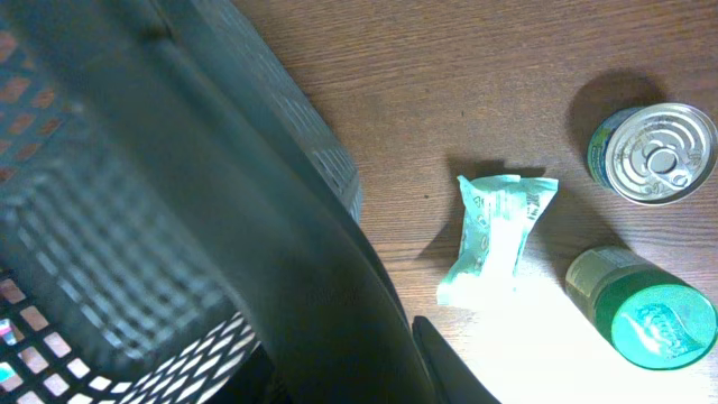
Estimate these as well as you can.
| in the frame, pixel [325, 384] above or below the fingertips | Below. |
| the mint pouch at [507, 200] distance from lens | 28.5 centimeters. |
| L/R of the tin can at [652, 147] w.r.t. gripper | Right. |
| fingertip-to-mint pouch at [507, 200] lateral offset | Right 11.8 centimeters. |
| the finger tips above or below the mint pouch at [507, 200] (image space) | Below. |
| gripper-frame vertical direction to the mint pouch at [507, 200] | Down. |
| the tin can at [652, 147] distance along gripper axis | 18.9 centimeters. |
